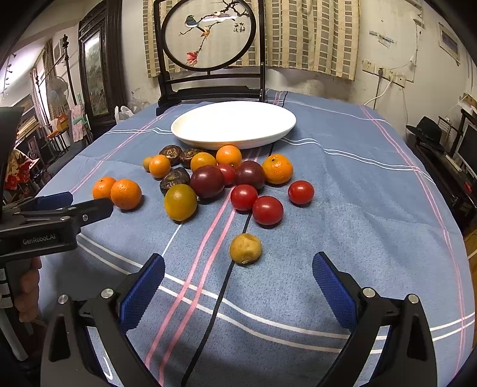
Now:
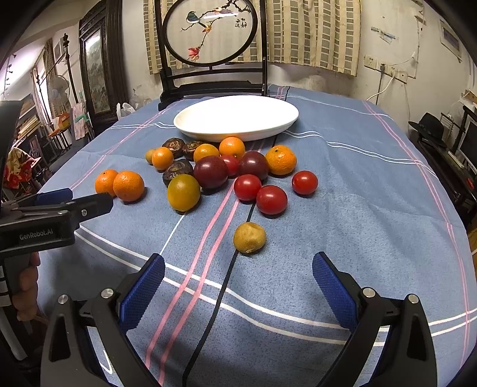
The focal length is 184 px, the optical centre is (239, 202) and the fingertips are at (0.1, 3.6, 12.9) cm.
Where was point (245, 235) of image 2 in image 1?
[241, 247]
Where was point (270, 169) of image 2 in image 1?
[267, 179]
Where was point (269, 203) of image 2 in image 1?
[265, 214]
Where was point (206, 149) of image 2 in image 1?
[203, 158]
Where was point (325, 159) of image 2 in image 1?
[322, 167]
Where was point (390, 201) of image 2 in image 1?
[386, 209]
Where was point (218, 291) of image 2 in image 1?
[215, 301]
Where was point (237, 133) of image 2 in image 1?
[234, 141]
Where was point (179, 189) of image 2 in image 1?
[176, 199]
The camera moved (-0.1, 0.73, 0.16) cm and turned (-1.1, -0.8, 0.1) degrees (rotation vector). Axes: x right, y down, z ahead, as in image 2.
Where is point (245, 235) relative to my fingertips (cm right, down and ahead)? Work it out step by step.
Match in image 1: (241, 247)
Lens distortion: small
With the camera's turn undone = (241, 247) rotated by (1.1, 0.8, -0.1) degrees = (244, 243)
Parallax in y = 243 - 235 = 8 px, too small to triangulate
Depth: about 15.3 cm
Right of the camera = (x - centre x) * depth / focal length = (245 - 239) * 15.3 / 184 = 0.5 cm
Down from the camera = (y - centre y) * depth / focal length = (235 - 202) * 15.3 / 184 = 2.7 cm
Offset = (right, down, depth) - fingertips = (0.5, 2.7, 15.3) - (0.1, 3.6, 12.9) = (0.4, -0.9, 2.4) cm
If I closed now, would that point be between the fingertips? no
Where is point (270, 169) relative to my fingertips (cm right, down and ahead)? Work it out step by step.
Match in image 1: (267, 179)
Lens distortion: small
With the camera's turn undone = (267, 179) rotated by (1.1, 0.8, -0.1) degrees = (270, 175)
Parallax in y = 175 - 169 = 6 px, too small to triangulate
Depth: about 23.4 cm
Right of the camera: about 4.1 cm
Down from the camera: about -4.3 cm
Offset = (right, down, depth) - fingertips = (4.1, -4.3, 23.4) - (0.1, 3.6, 12.9) = (4.0, -7.9, 10.5) cm
If I closed now, would that point be between the fingertips? no
